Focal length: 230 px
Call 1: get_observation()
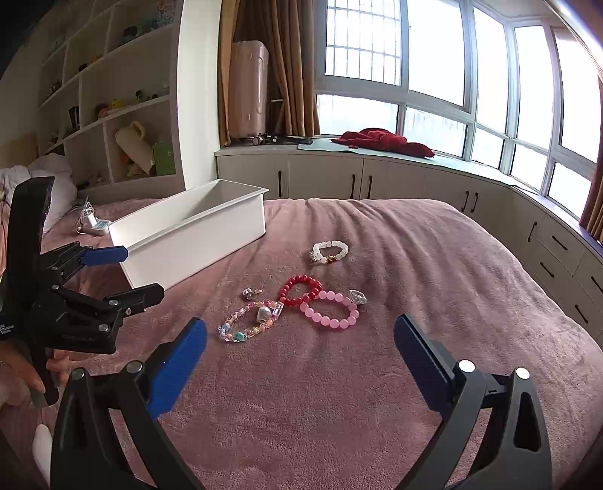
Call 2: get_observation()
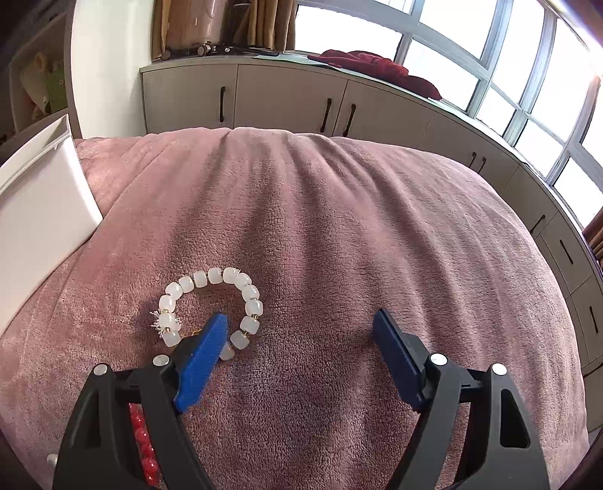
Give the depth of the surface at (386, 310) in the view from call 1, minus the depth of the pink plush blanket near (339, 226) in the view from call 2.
0.116m
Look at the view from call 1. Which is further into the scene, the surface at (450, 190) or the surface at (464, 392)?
the surface at (450, 190)
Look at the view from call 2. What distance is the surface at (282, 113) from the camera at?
approx. 0.677m
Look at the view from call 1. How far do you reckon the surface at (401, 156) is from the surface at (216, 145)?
approx. 0.941m
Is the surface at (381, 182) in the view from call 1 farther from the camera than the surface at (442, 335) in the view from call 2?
yes
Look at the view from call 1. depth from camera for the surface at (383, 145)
approx. 1.133m
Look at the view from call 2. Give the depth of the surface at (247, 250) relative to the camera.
approx. 0.156m
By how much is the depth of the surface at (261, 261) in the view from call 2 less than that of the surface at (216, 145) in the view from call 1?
0.854m
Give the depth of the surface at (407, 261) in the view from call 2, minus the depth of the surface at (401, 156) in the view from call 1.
-0.902m
